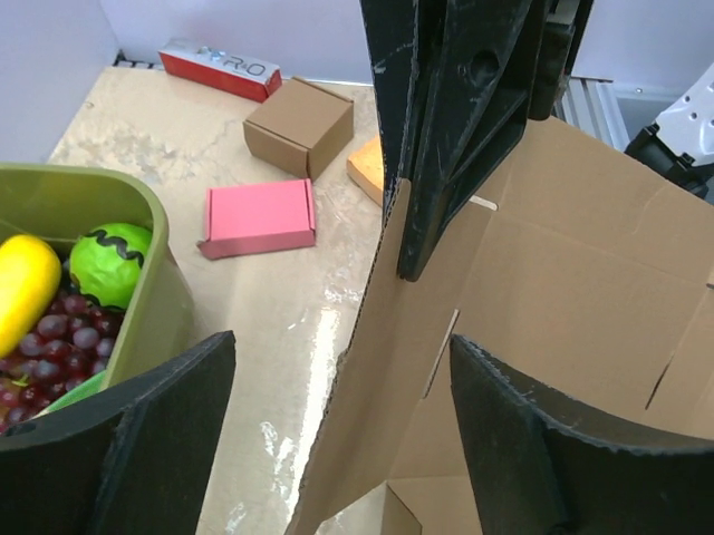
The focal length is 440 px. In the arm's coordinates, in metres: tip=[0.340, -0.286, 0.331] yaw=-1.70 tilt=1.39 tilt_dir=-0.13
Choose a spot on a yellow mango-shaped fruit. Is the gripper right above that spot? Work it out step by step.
Yellow mango-shaped fruit: at (30, 268)
Going straight down, the gripper lands at: (341, 354)
Offset right in the picture ≈ -0.289 m
Offset up in the picture ≈ 0.149 m
Picture right, in the arm's axes = (cos(yaw), sin(yaw)) = (cos(-1.70), sin(-1.70)) = (-0.129, -0.992)
Picture up, in the arm's axes = (-sin(yaw), cos(yaw)) = (0.992, -0.129)
Move = offset right × picture right + offset up × picture up = -0.289 × (-0.129, -0.992) + 0.149 × (0.992, -0.129) = (0.185, 0.267) m
Target = tip + move = (0.340, -0.286) + (0.185, 0.267) = (0.525, -0.019) m
Length of the move = √(0.185² + 0.267²) = 0.325 m
Lined up (within 0.02 m)? 0.325 ≥ 0.02, so no
